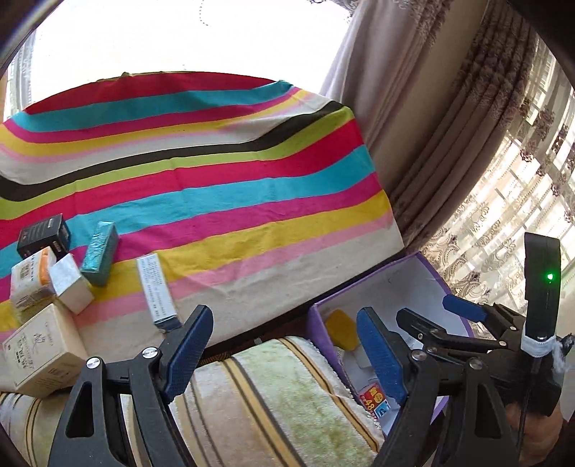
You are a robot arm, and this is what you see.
> From the camera, how far is point (x=278, y=300)? Tell me briefly.
Along the camera's viewing axis, point (x=278, y=300) is 9.8 inches out.
> Checking: how far is point (x=278, y=300) from point (x=234, y=300)? Tell me briefly.
A straight line from point (x=278, y=300) to point (x=234, y=300) would be 2.0 inches long.
> How far off is point (x=234, y=300) from whoever took this picture? Tell me briefly.
From where the picture was taken, point (x=234, y=300) is about 9.1 inches away.
